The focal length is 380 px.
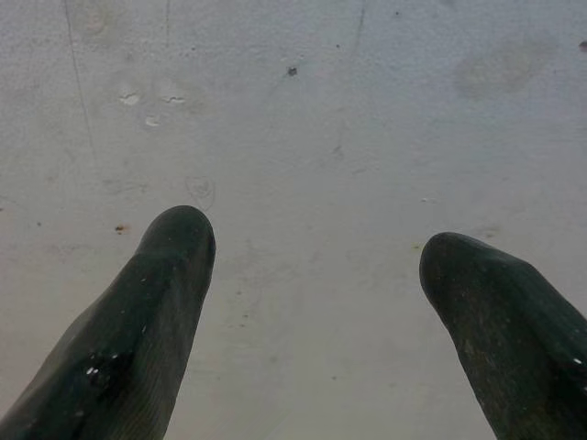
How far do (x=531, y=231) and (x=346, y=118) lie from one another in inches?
9.32

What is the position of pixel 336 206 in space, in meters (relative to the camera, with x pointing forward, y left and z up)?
(0.385, -0.041, 0.014)

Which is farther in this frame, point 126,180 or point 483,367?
point 126,180

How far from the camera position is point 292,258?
1.382 ft

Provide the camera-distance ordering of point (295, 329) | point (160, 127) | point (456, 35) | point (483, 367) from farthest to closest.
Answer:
point (295, 329) → point (160, 127) → point (456, 35) → point (483, 367)

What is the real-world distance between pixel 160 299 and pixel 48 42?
0.35 meters

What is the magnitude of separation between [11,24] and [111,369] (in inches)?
14.92

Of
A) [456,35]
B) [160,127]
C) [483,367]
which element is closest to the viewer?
[483,367]

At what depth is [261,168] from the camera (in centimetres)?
36.6

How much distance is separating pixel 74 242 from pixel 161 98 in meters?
0.21

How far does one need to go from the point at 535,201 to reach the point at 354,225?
0.18m

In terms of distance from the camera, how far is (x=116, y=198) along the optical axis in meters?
0.39

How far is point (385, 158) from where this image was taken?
357 mm

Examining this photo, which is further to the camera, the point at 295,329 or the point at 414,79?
the point at 295,329

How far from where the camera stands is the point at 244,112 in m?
0.34

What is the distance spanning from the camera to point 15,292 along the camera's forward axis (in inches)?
18.15

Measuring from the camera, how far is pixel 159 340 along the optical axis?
65mm

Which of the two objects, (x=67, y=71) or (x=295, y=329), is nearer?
(x=67, y=71)

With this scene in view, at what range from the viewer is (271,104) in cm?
33.4

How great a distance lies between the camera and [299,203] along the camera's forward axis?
385mm

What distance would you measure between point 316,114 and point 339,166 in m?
0.06

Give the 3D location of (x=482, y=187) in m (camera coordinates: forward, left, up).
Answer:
(0.370, -0.186, 0.033)

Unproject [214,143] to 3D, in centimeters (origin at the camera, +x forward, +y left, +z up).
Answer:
(35.4, 7.9, 7.4)
